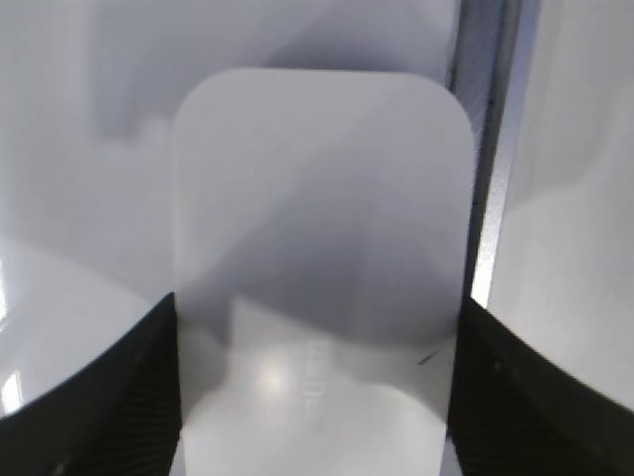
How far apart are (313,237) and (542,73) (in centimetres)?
7.9

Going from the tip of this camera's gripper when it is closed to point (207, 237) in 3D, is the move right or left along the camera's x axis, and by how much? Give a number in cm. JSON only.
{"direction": "left", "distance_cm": 2.2}

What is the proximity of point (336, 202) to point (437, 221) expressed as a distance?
22 millimetres

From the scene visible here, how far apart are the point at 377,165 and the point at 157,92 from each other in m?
0.063

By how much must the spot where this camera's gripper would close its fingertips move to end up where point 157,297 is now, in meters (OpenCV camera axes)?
(-0.047, -0.002, 0.024)

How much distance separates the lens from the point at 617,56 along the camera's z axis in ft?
0.423

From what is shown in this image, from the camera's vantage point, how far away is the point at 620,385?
0.539ft

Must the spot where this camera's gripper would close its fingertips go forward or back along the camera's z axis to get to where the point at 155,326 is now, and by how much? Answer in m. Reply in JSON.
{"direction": "back", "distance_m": 0.025}

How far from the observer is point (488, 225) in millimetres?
132

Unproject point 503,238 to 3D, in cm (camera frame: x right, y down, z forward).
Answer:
(5.5, 0.6, 14.6)

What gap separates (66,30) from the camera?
0.121 meters

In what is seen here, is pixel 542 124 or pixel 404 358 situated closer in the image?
pixel 404 358

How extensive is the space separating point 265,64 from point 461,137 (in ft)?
0.174

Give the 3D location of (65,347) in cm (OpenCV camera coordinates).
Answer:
(-7.7, 3.9, 15.0)

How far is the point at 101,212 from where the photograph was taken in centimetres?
13.7

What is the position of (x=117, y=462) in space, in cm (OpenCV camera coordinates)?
(-2.9, 3.5, 7.1)

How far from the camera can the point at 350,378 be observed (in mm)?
108

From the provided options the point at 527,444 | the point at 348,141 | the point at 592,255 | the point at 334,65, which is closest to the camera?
the point at 527,444

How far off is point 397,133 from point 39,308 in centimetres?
11.8

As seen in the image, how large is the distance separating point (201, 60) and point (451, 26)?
0.062 metres

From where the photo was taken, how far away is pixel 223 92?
0.327 feet

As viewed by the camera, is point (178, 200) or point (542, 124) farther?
point (542, 124)

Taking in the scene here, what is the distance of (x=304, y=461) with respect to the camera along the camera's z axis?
0.112 meters

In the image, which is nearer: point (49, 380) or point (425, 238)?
point (425, 238)

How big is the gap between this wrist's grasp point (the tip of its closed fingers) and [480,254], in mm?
50

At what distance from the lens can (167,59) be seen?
123 millimetres

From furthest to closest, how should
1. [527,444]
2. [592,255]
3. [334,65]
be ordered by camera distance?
[592,255] > [334,65] > [527,444]
